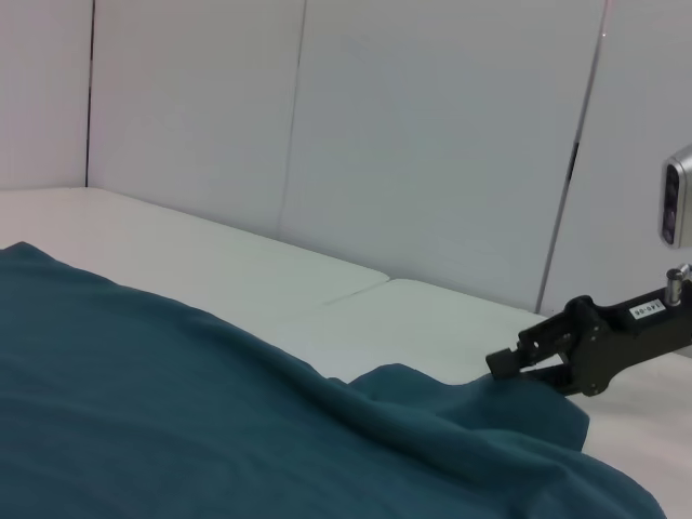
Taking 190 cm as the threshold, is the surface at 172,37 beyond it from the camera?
No.
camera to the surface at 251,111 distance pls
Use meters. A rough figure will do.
Roughly 0.97 m.
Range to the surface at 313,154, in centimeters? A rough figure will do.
Roughly 93 cm.
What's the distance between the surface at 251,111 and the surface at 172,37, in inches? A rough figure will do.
Roughly 7 in.
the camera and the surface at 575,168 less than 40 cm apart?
No.
